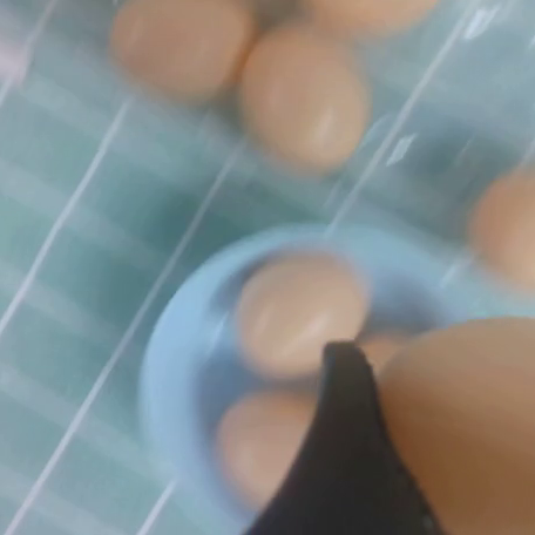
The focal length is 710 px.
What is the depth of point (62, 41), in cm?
28.5
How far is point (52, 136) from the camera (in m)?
0.288
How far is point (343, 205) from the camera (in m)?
0.276
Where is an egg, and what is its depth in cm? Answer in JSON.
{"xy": [305, 300], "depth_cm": 23.9}
